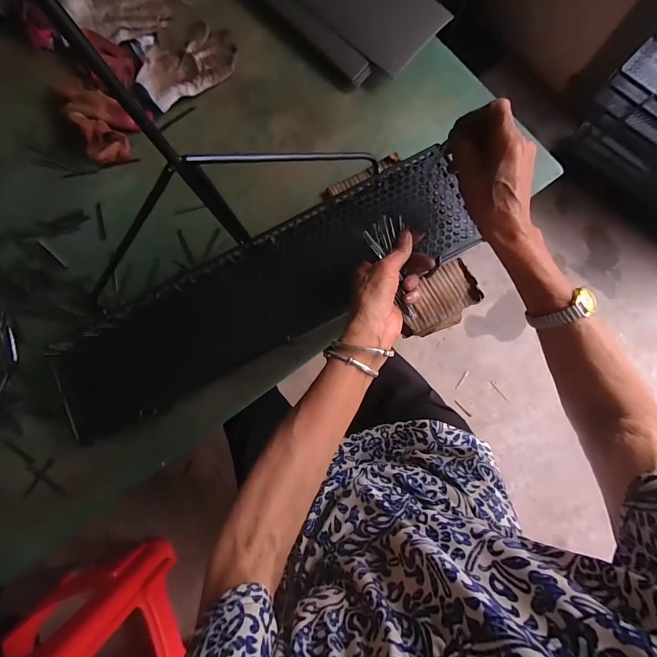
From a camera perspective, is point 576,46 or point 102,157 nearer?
point 102,157

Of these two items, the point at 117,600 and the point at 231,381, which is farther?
the point at 117,600

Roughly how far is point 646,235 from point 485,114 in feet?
4.050

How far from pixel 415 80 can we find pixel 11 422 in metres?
0.832

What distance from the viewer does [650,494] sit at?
23.5 cm

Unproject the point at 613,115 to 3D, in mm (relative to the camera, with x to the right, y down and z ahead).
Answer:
(769, -575, 884)

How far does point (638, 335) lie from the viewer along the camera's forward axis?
1087mm

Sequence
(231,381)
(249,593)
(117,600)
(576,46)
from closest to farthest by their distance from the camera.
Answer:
(249,593)
(231,381)
(117,600)
(576,46)

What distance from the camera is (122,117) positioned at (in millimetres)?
518

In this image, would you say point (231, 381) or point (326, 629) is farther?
point (231, 381)

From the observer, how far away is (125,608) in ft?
2.732

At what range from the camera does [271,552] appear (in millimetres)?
279

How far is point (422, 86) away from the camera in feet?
1.736

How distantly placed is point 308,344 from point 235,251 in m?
0.159

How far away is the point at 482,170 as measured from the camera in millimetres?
320

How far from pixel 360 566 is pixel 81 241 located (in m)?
0.588

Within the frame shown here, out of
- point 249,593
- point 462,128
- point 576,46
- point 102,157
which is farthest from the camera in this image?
point 576,46

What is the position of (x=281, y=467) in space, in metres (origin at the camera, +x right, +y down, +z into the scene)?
(-0.043, 0.125, 0.293)

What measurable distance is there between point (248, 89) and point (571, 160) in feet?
3.589

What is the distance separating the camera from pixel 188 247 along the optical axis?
51.7 cm

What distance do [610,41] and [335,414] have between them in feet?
4.553

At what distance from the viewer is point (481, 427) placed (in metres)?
1.057

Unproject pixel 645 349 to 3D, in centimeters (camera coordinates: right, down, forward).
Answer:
(105.4, 7.1, 108.7)
